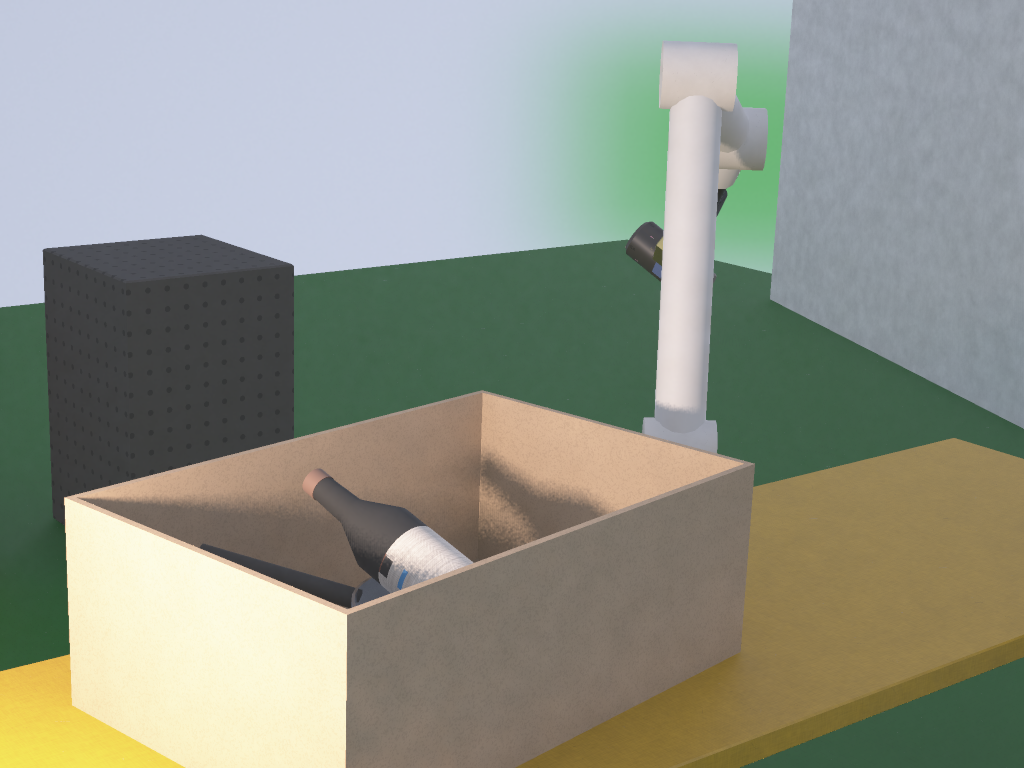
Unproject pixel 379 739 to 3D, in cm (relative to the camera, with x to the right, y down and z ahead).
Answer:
(-11.3, 30.4, 141.6)

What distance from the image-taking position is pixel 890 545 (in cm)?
220.0

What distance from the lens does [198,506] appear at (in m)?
1.73

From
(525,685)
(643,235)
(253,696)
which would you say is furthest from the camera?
(643,235)

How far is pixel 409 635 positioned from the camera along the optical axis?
4.656 ft

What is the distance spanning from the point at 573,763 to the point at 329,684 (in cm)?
31.0

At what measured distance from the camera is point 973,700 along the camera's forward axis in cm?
318.5

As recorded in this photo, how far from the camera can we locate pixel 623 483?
6.267ft

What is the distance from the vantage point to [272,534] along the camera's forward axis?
1.82 meters

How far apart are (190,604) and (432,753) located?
0.841 ft

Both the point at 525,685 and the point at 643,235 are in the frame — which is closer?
the point at 525,685

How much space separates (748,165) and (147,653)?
3.599ft

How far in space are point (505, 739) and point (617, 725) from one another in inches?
6.26

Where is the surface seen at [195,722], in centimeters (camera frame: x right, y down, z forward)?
(-29.1, 31.1, 152.6)

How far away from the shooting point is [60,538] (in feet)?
12.64

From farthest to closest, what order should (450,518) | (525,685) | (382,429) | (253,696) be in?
(450,518) → (382,429) → (525,685) → (253,696)

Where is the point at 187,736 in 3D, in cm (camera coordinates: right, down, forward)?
(-30.1, 32.7, 153.9)

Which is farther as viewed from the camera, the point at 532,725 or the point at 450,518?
the point at 450,518

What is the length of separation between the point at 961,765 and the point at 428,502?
1.39m

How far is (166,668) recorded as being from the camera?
1.54 meters

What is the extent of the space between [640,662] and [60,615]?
2.04 m

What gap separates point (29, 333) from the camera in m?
5.77

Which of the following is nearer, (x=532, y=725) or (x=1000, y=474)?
(x=532, y=725)
